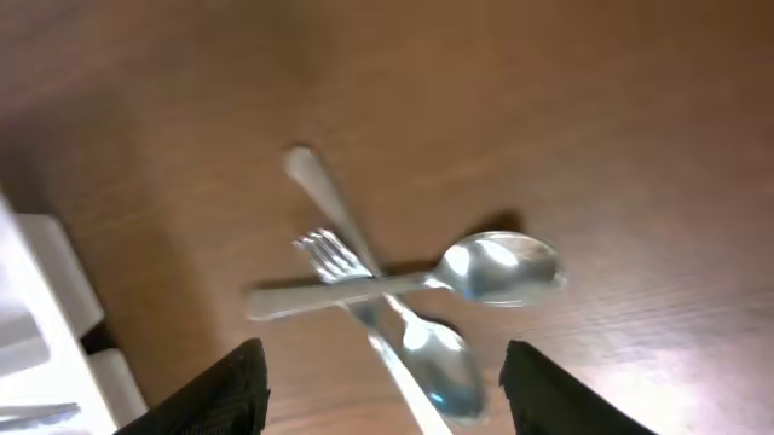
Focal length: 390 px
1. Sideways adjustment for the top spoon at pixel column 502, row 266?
right: 6.8 cm
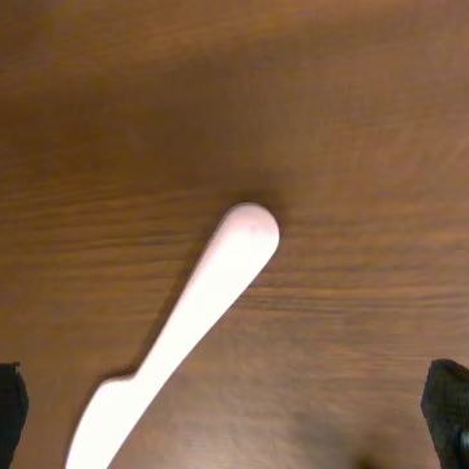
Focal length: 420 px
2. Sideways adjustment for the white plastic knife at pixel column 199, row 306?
left: 1.0 cm
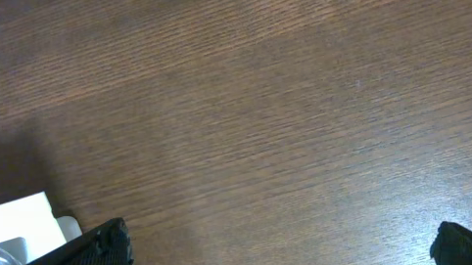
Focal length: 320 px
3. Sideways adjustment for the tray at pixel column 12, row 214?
left: 14.5 cm
